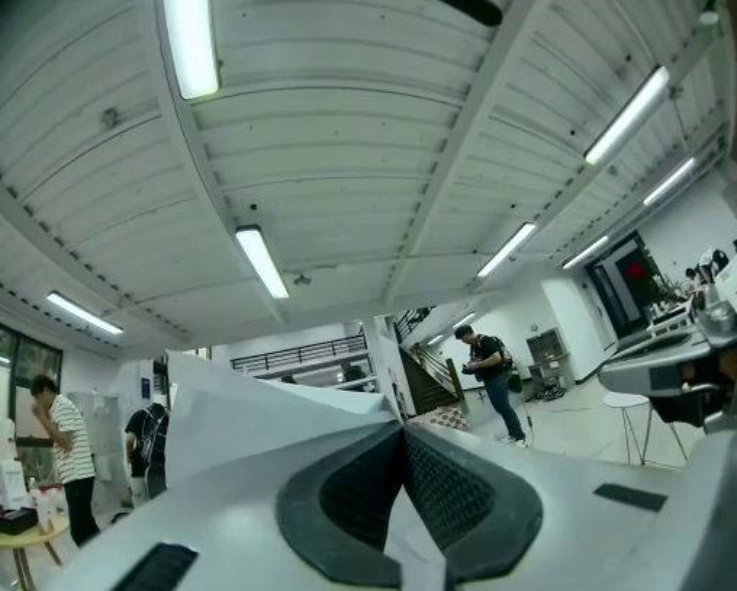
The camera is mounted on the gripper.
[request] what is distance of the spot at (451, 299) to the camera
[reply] Approximately 446.3 cm.
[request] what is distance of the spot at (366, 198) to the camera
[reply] Approximately 203.3 cm.
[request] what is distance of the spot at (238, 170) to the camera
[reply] Approximately 147.9 cm.
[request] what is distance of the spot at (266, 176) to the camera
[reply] Approximately 159.3 cm.
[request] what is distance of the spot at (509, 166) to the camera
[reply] Approximately 183.4 cm.
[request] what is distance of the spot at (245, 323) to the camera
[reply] Approximately 375.4 cm.
